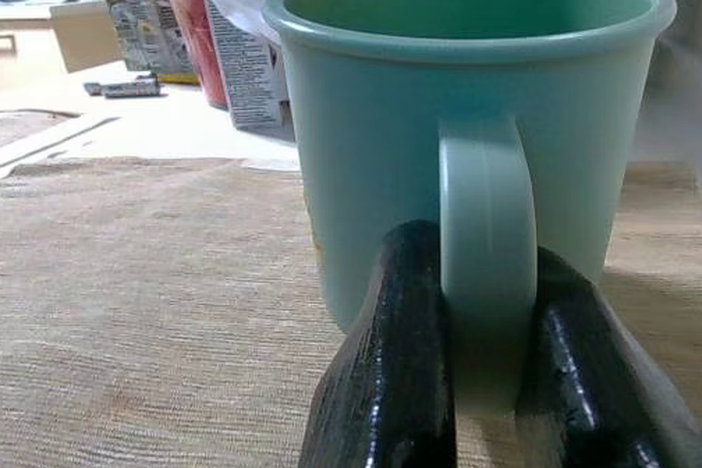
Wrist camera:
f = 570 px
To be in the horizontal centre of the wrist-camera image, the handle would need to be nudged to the left.
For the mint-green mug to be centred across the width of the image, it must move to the left.
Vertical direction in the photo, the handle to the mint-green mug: up.
